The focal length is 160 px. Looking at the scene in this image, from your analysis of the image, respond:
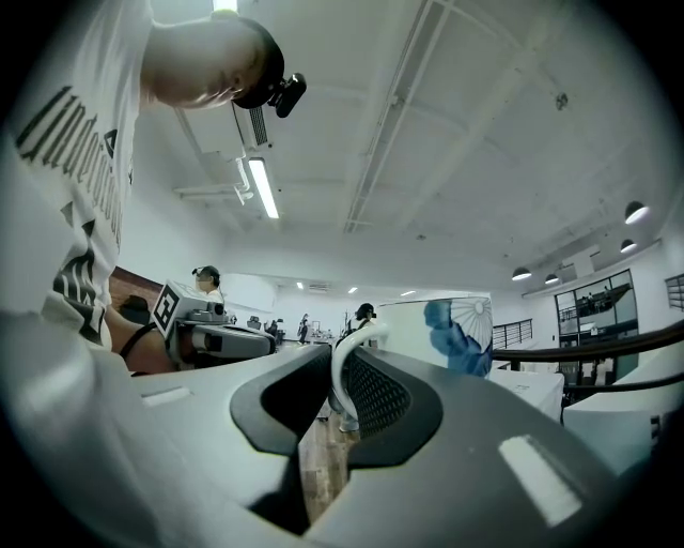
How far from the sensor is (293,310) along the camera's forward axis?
5.374m

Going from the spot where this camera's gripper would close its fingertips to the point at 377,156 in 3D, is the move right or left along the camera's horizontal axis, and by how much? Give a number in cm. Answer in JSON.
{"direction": "right", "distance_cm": 52.3}

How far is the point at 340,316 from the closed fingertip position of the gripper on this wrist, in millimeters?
5724

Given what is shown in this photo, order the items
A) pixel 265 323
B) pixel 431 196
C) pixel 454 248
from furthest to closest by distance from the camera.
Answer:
pixel 265 323
pixel 454 248
pixel 431 196

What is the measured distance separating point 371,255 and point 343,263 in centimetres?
71.3

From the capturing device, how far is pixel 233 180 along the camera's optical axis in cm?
218.4

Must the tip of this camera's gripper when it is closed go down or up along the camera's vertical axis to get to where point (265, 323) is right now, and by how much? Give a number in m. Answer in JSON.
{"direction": "down", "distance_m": 1.896}

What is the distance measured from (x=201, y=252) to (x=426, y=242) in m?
5.302

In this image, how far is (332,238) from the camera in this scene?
3.779 meters

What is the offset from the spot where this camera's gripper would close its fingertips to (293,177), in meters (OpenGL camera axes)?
(-0.808, 1.538, -2.292)

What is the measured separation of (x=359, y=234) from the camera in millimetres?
3891

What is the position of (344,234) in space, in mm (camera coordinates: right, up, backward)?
(46, 779, -3841)

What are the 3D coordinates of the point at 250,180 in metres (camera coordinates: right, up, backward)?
(-1.499, 1.412, -2.228)

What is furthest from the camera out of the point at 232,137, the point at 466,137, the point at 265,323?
the point at 265,323

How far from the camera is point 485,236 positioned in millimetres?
3547

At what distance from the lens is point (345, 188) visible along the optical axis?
8.369 feet

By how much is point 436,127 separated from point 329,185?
6.158 ft

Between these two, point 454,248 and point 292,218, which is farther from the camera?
point 454,248

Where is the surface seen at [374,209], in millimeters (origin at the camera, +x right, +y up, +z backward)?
(672, 1222, -3255)

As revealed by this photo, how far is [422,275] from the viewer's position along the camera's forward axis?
3.892m

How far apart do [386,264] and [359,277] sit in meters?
0.748

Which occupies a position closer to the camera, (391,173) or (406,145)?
(406,145)

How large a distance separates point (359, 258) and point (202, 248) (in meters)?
3.351

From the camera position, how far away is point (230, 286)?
354.9 centimetres

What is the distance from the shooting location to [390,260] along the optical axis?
385.4 centimetres

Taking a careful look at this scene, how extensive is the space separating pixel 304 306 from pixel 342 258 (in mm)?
2709

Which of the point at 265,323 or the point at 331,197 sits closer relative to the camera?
the point at 331,197
